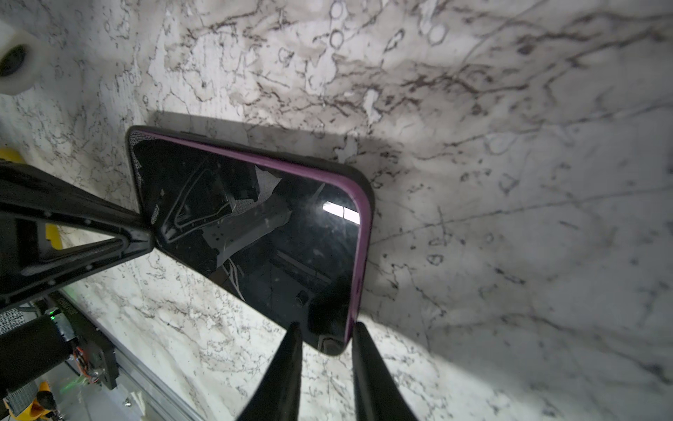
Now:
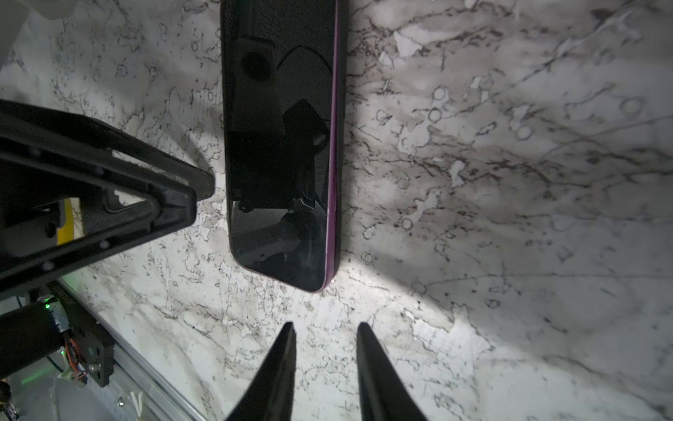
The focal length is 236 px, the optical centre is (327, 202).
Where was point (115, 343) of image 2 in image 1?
[114, 347]
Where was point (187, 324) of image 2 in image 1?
[163, 322]
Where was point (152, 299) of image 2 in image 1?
[132, 301]
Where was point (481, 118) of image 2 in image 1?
[386, 28]
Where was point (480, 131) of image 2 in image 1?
[388, 45]
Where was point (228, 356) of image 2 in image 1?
[202, 350]
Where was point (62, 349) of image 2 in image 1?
[72, 357]
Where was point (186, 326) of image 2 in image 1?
[163, 323]
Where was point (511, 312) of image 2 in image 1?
[458, 267]
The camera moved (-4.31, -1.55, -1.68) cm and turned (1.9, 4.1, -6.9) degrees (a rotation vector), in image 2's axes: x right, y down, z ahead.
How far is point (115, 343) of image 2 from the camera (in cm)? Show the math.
Match in image 1: (114, 347)
Lens distortion: small, but non-square pixels can throw off triangulation
Estimated depth ≈ 26.7 cm
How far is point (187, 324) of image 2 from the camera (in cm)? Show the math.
Match in image 1: (163, 322)
Lens distortion: small, but non-square pixels can throw off triangulation
Estimated depth ≈ 20.3 cm
